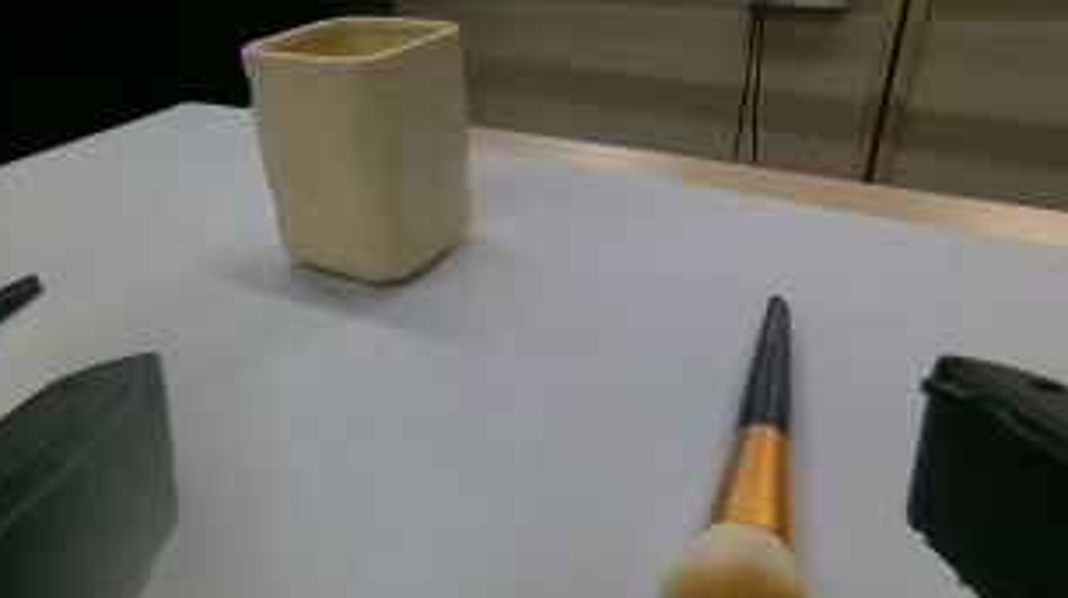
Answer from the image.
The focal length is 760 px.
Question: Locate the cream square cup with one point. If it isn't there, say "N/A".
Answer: <358, 145>

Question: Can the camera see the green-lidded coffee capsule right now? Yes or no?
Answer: no

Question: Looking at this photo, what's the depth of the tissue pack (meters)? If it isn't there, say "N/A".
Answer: N/A

